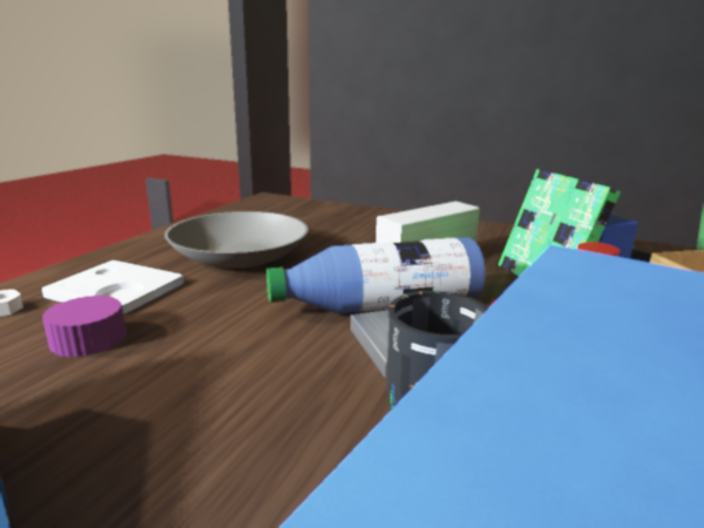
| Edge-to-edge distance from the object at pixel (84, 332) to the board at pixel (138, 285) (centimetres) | 1.3 cm |
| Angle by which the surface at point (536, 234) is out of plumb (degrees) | 18° |
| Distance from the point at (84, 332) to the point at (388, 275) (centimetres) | 24.2 cm |
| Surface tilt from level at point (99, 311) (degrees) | 1° |
